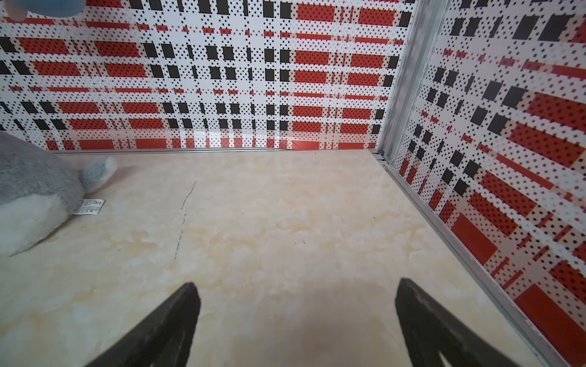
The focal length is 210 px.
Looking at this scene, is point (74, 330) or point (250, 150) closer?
point (74, 330)

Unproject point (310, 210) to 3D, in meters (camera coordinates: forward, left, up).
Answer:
(0.332, -0.027, -0.045)

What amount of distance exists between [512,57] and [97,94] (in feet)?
2.263

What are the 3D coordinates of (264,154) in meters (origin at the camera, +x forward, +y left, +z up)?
(0.477, 0.067, 0.057)

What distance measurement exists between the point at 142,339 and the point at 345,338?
188 millimetres

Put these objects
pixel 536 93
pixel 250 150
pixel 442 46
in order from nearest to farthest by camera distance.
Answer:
pixel 536 93, pixel 442 46, pixel 250 150

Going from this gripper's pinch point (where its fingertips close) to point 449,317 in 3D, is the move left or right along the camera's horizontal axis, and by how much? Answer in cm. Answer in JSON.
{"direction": "right", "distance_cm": 5.3}

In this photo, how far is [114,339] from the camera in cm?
18.2

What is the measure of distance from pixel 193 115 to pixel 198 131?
1.31 inches

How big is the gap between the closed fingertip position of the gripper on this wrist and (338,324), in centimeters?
14.3

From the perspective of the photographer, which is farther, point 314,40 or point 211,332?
point 314,40

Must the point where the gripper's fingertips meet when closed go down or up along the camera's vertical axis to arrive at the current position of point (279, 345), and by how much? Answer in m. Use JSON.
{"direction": "down", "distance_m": 0.089}

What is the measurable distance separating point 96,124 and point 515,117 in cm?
73.2

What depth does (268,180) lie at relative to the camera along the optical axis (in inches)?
15.39

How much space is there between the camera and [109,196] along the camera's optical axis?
325 mm

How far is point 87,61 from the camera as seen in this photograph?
380 mm

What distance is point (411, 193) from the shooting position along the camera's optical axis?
1.344 feet

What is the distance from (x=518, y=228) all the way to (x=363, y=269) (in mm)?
202

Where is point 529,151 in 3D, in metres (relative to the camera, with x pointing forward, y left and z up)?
(0.249, -0.286, 0.033)

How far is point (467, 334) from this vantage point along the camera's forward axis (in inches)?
2.52

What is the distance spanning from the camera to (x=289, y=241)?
0.280 m

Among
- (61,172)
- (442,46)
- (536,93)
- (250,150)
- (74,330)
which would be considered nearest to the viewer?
(74,330)

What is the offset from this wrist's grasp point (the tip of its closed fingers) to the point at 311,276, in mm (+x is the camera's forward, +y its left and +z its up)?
(147, -20, -54)

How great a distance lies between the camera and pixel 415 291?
0.083 meters

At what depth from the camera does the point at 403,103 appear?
0.444 m

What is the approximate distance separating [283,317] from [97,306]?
7.24 inches

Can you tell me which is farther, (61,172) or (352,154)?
(352,154)
